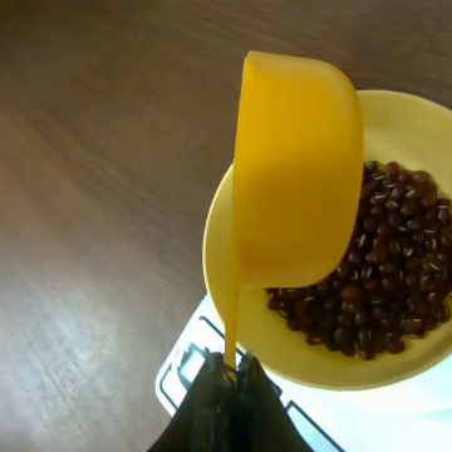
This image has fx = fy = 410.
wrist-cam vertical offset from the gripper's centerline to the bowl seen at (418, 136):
3.4 cm up
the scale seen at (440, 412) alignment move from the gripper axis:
8.5 cm to the right and 7.2 cm down
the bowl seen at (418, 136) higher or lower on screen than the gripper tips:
higher
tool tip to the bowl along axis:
9.9 cm
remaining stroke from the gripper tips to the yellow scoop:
3.0 cm
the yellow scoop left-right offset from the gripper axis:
1.6 cm to the right
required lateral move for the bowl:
right
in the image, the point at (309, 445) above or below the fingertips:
below
